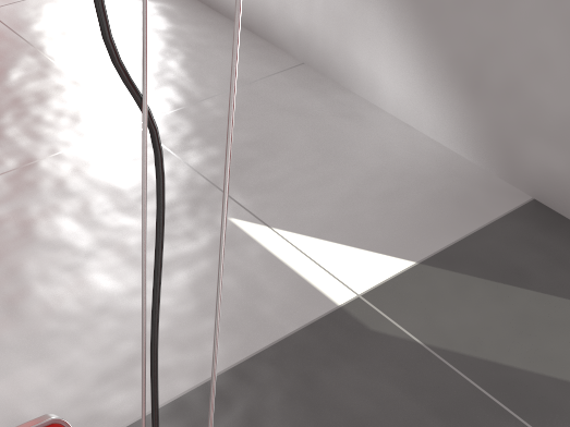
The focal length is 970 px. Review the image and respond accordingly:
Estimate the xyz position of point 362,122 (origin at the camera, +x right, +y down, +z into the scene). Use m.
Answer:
(0.38, -0.45, 4.80)

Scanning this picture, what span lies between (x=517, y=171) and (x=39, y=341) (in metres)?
2.26

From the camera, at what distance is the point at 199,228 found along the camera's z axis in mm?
4011

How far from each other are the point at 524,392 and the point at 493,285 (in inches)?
22.0

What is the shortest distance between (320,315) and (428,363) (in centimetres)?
43

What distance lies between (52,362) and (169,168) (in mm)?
1276

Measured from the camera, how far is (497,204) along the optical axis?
434cm

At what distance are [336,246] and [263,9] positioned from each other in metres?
1.87

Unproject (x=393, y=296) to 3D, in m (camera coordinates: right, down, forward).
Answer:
(0.42, 0.32, 3.78)

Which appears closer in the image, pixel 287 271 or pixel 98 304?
pixel 98 304

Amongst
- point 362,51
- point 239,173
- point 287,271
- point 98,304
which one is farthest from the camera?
point 362,51

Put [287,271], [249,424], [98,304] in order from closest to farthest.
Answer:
[249,424] < [98,304] < [287,271]

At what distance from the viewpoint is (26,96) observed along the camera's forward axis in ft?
15.5

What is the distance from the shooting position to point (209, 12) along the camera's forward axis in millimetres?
5642

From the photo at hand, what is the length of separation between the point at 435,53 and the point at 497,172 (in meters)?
0.62

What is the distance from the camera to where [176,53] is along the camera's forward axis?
520 cm

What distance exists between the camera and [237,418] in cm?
321

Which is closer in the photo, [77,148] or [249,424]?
[249,424]

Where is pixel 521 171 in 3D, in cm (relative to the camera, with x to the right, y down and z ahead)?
(105, -19, 440)

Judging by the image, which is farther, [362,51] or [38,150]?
[362,51]

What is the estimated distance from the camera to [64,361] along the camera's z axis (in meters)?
3.34

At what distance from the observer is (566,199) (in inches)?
168

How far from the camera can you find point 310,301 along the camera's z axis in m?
3.71
